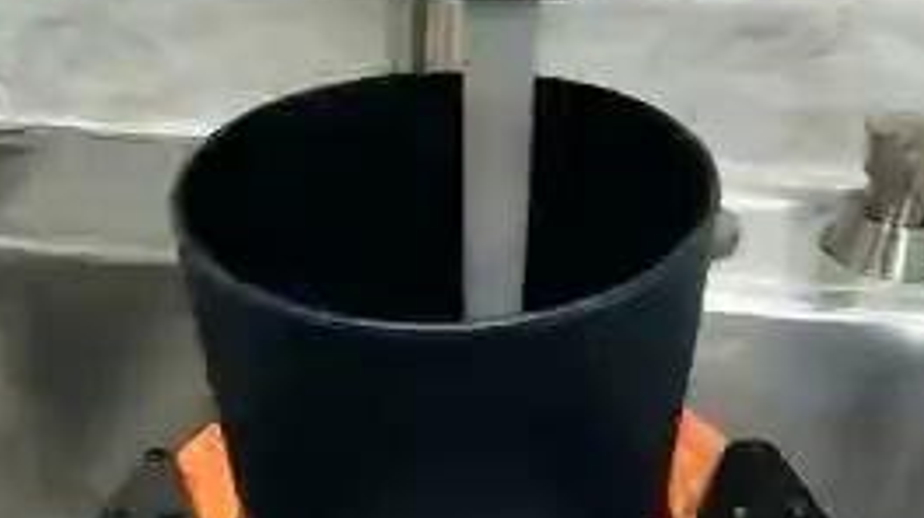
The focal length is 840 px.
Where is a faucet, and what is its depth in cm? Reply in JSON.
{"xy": [887, 229], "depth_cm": 35.0}
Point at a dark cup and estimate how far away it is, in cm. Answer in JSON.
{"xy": [453, 481], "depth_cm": 9.8}
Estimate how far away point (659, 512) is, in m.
0.129
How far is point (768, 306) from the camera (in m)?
0.341
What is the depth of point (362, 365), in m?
0.090
